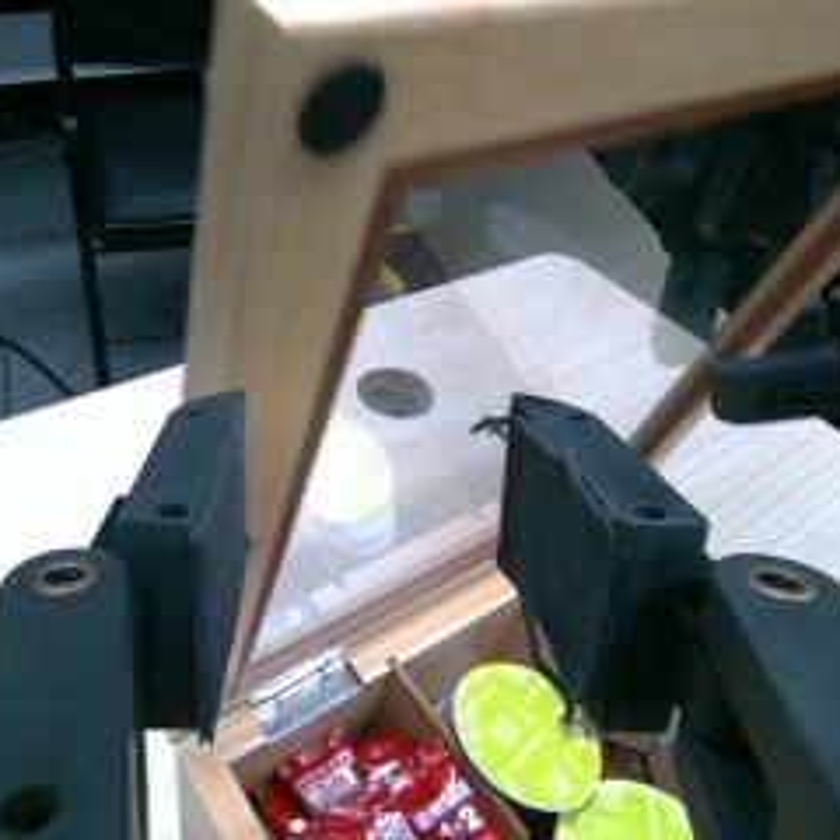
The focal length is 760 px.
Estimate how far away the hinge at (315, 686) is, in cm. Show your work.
Real size ≈ 3.5 cm
Opposite edges: (260, 719), (348, 668)
Size in pixels = √((348 - 260)² + (719 - 668)²) = 102 px
Depth = focal length · real size / size in pixels = 760 · 3.5 / 102 = 26.1 cm
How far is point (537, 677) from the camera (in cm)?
27.7
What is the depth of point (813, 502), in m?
0.45
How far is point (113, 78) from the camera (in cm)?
183.4
